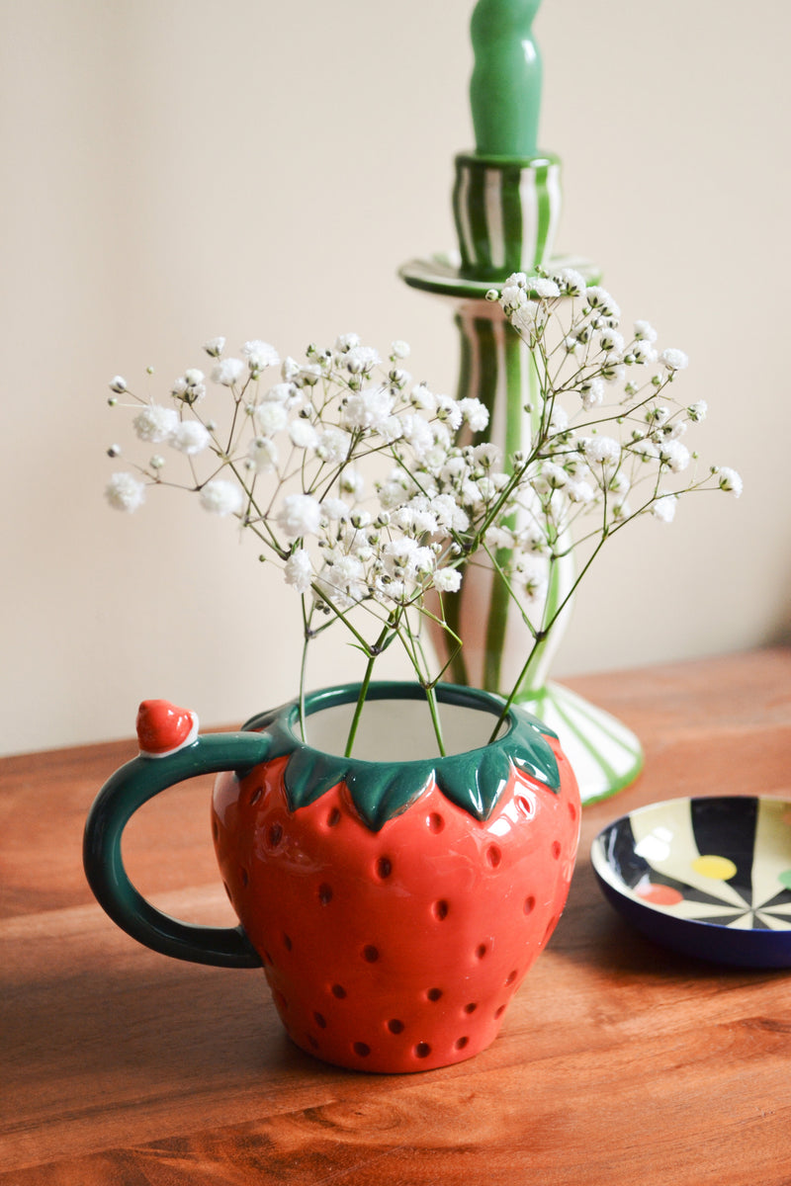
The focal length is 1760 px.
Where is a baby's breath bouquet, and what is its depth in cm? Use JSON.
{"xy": [423, 469], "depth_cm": 48.2}
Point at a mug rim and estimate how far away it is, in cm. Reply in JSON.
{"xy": [387, 694], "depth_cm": 50.4}
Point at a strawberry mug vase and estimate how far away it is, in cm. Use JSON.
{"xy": [366, 864], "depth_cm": 43.7}
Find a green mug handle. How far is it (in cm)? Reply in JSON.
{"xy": [112, 861], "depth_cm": 45.5}
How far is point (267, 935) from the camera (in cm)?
45.4
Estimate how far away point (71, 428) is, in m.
0.689
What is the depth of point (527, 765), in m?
0.459
